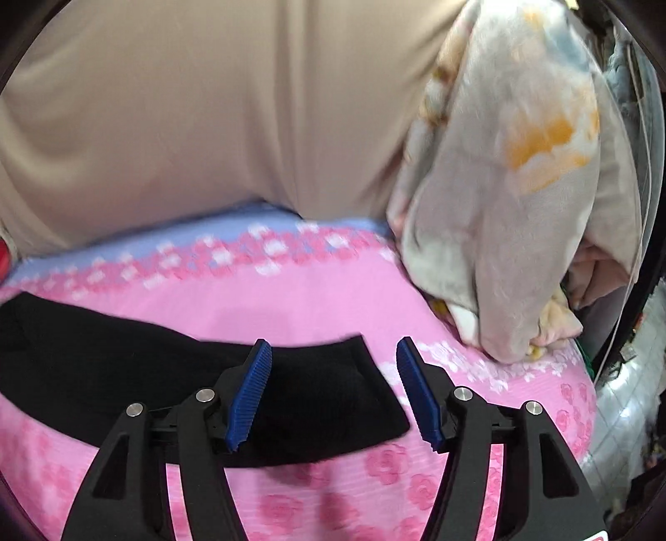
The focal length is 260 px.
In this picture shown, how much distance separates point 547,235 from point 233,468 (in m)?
0.40

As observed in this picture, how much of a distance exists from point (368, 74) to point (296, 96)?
12.2cm

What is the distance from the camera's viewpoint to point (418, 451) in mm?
187

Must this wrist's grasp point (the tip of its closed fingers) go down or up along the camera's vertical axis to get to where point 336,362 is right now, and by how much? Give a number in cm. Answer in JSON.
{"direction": "down", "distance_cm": 5.2}

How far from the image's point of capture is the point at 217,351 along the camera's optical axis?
0.856 feet

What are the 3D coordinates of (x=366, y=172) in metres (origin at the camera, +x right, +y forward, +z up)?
(0.060, 0.442, 0.197)

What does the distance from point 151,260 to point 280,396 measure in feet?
1.26

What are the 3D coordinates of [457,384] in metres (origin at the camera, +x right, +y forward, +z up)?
(0.135, 0.243, -0.115)

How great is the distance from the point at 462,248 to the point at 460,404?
33.2cm

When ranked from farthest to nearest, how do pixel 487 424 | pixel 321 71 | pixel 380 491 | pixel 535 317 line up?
pixel 321 71
pixel 535 317
pixel 380 491
pixel 487 424

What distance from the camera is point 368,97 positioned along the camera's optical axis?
34.7 centimetres

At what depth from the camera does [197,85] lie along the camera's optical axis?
27.6 centimetres

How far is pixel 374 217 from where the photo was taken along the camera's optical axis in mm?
517

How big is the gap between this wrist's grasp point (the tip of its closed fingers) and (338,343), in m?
0.17

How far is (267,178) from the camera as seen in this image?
446 mm

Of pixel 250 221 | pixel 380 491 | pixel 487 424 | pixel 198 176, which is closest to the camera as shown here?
pixel 487 424

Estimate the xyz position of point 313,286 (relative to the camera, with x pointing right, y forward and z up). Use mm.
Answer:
(-29, 374, -10)

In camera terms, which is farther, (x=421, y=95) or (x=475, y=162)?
(x=421, y=95)

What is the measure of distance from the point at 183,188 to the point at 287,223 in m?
0.22

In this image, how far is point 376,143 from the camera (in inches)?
15.94

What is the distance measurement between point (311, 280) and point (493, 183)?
0.29 metres

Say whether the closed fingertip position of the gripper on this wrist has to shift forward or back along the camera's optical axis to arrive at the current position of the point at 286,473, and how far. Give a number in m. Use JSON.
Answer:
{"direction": "forward", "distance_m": 0.038}

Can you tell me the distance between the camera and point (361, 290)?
371mm

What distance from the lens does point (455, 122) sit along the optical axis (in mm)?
277

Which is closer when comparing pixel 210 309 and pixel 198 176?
pixel 210 309

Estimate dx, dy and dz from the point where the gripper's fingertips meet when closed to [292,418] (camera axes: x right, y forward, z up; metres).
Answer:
(-0.039, 0.079, -0.089)
